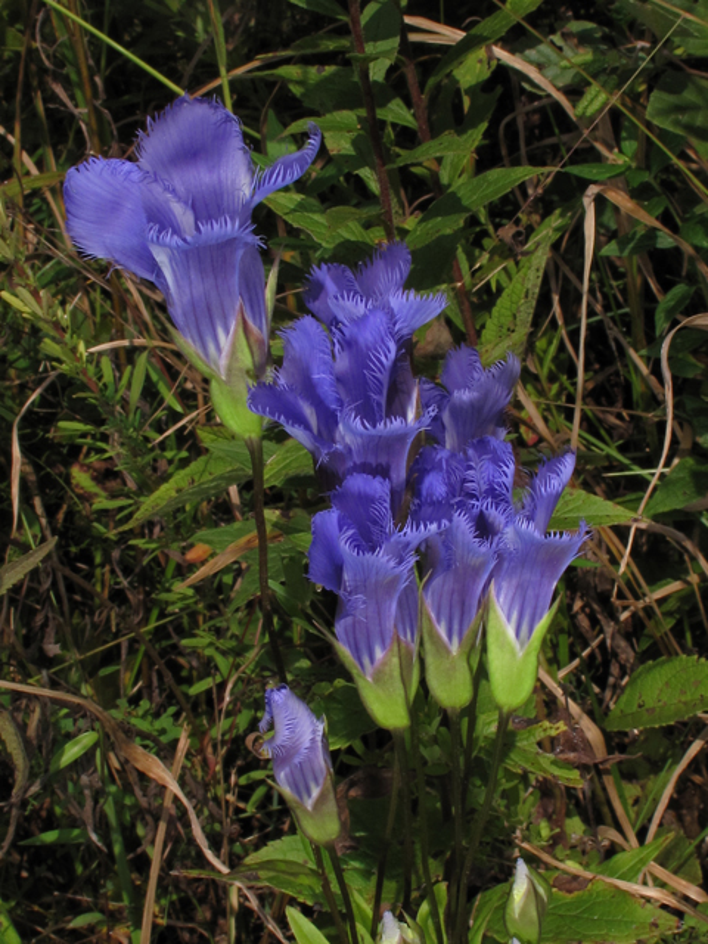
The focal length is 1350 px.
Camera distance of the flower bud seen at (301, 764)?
0.218 metres
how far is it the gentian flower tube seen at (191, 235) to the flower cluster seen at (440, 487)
0.057 metres
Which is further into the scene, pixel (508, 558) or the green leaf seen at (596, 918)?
the green leaf seen at (596, 918)
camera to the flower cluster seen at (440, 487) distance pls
0.212 metres
